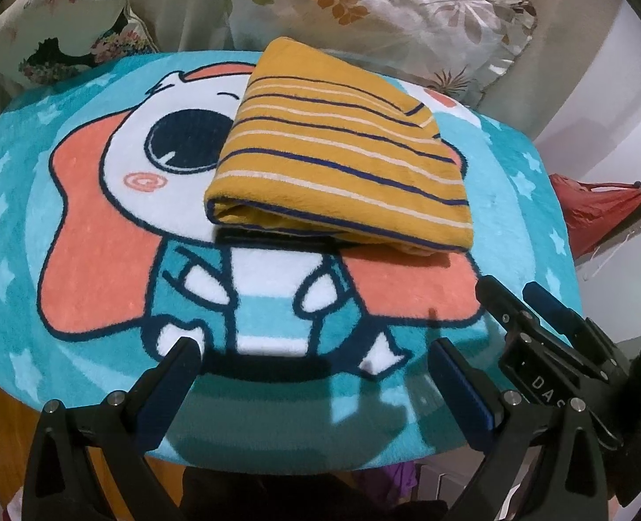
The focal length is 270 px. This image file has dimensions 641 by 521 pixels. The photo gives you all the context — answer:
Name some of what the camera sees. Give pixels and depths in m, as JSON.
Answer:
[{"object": "mustard-yellow garment", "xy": [340, 154], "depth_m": 0.183}]

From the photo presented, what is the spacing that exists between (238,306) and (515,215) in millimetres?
349

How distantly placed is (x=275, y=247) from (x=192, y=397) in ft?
0.42

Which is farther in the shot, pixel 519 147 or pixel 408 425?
pixel 519 147

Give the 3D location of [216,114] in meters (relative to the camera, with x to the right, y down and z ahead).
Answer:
(-0.111, -0.157, 0.247)

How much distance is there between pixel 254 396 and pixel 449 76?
1.631 feet

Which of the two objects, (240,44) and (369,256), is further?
(240,44)

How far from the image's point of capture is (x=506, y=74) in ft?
0.97

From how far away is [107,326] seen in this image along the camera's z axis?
0.15 m

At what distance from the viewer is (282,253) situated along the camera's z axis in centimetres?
20.7

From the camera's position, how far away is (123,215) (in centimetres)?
18.7

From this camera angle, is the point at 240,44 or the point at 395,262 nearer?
the point at 395,262

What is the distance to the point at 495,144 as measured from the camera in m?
0.35

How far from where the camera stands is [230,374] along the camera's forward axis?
0.547 ft

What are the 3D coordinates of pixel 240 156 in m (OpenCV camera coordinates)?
(-0.052, -0.069, 0.165)

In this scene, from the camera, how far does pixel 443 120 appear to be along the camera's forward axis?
12.68 inches

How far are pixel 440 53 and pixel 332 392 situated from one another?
0.45m

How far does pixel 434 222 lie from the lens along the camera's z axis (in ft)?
0.62
